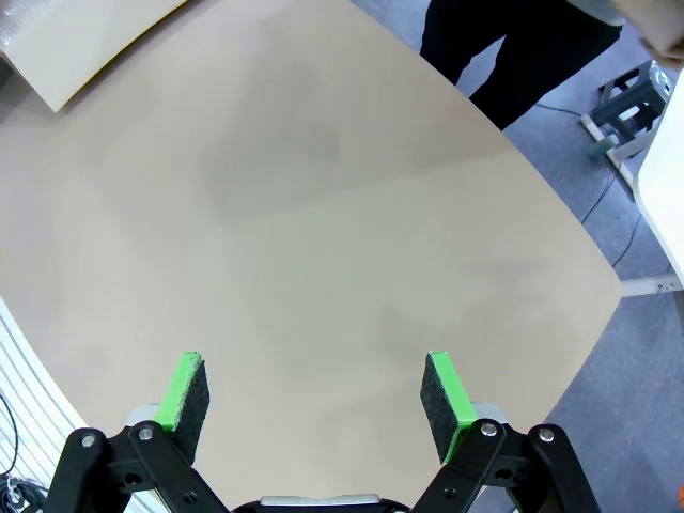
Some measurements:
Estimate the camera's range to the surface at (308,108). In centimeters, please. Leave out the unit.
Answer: 41.0
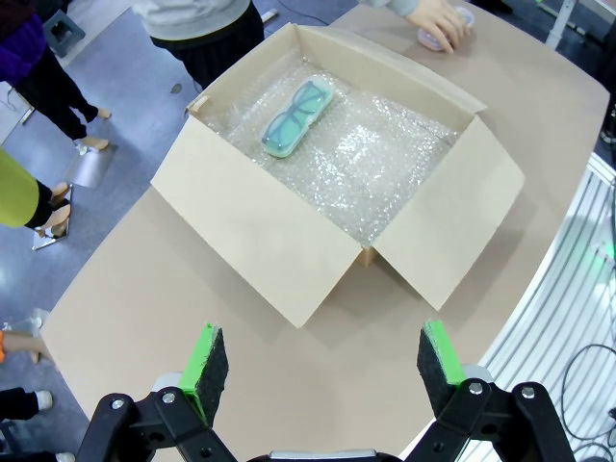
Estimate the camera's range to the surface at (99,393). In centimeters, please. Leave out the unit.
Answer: 47.6
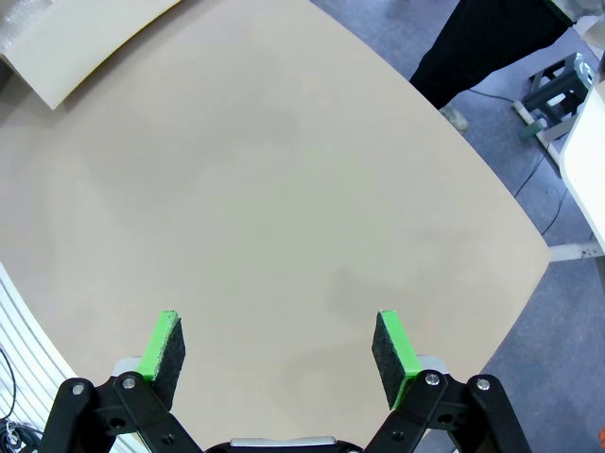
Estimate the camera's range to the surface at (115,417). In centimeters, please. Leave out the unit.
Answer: 8.1
